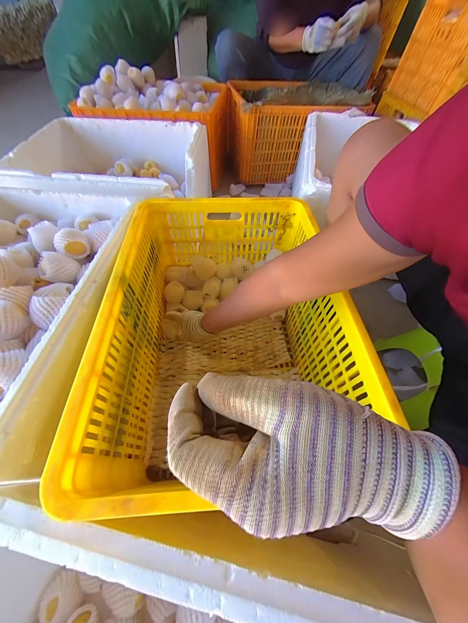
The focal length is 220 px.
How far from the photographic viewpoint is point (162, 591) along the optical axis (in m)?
0.204

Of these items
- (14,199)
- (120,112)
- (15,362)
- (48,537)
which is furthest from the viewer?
(120,112)

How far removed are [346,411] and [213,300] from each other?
1.945 feet

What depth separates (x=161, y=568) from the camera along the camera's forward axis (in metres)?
0.214

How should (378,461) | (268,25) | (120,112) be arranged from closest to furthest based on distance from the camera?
(378,461) < (120,112) < (268,25)

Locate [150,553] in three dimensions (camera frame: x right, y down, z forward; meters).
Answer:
(-0.082, 0.239, 0.221)

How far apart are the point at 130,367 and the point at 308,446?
1.324 feet

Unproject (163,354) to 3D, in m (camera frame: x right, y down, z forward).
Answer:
(-0.195, 0.119, 0.619)

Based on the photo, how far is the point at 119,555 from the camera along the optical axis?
0.218 m

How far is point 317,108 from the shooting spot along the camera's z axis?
3.153 ft

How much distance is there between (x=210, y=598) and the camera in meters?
0.202

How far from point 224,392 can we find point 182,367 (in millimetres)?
513

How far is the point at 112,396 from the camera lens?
357 millimetres

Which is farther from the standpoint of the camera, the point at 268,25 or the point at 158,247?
the point at 268,25

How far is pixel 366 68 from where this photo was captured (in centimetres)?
110.8

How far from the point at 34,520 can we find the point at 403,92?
1.877 meters

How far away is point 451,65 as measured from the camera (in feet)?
2.946

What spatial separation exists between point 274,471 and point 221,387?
0.047m

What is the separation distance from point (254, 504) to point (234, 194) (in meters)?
1.215

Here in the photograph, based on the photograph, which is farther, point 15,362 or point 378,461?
point 15,362

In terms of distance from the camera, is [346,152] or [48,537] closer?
[48,537]

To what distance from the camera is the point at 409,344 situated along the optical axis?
0.559 m

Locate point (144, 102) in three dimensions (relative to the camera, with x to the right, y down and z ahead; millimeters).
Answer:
(-377, -881, 943)
